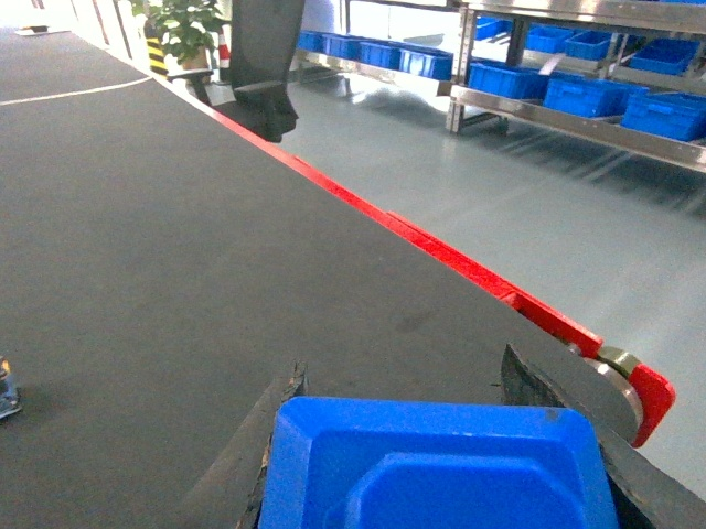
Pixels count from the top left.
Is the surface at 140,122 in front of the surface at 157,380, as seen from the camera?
No
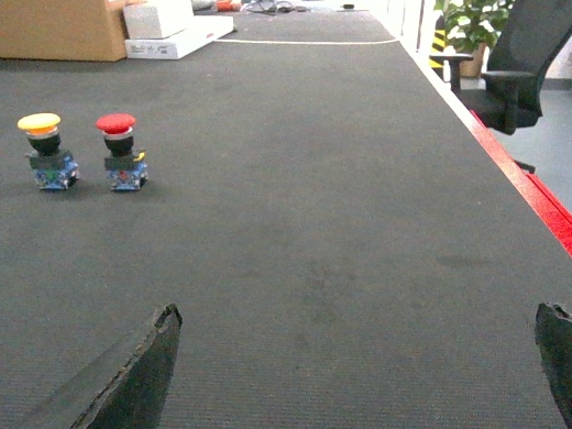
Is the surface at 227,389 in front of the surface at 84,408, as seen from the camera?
No
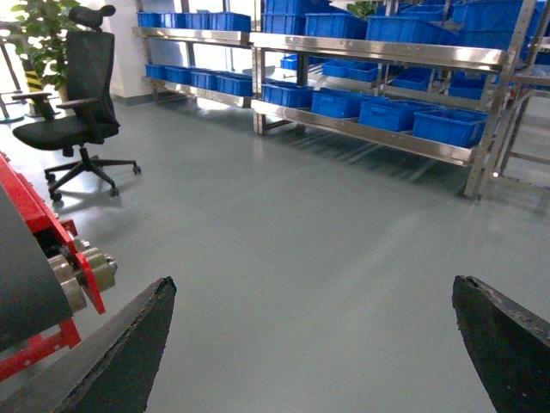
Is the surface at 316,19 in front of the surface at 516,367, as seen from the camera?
No
